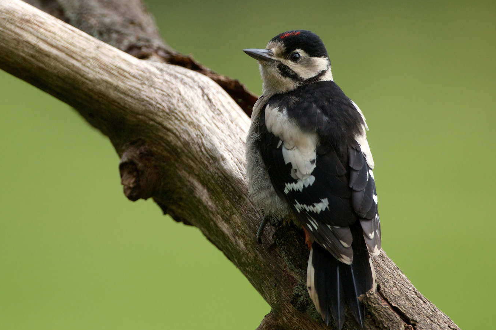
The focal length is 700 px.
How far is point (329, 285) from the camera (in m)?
0.42
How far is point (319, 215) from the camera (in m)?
0.44
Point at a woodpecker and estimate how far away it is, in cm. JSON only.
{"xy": [314, 172], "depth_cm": 45.2}
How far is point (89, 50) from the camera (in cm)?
56.1
